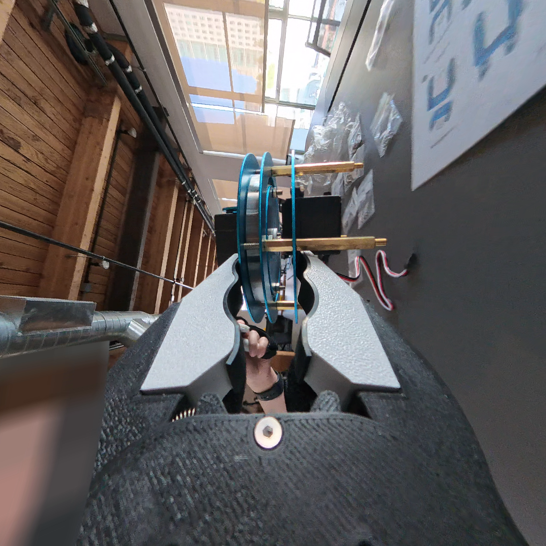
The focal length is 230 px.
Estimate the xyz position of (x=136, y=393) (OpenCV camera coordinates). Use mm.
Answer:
(-36, 32, 62)

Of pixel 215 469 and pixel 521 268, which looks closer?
pixel 215 469

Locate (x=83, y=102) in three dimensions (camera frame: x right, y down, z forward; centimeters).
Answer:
(-221.4, -199.7, 269.1)

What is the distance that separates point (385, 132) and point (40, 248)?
3230mm

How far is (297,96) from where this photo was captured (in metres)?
3.913

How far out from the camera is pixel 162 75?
338.8cm

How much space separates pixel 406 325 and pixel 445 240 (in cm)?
7.4

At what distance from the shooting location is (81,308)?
2.017 meters

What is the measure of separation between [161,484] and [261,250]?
3.60 inches

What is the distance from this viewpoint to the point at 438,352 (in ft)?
0.508

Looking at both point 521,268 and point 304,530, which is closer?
point 304,530

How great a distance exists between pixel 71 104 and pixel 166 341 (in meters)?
3.790

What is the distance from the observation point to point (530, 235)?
0.108 m

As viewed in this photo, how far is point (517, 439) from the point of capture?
0.347 feet

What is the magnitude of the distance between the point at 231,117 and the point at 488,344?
511.9cm

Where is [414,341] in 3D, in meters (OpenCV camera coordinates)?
(0.110, 0.053, 0.179)

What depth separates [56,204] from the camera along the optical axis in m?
2.475

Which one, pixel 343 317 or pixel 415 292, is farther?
pixel 415 292

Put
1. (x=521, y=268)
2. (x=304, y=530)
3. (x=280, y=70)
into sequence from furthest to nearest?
(x=280, y=70)
(x=521, y=268)
(x=304, y=530)

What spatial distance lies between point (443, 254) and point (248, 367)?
37.5cm

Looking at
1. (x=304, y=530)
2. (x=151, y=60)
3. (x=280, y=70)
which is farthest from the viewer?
(x=280, y=70)

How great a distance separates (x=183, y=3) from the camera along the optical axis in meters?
2.797

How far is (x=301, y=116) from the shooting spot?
4.277m
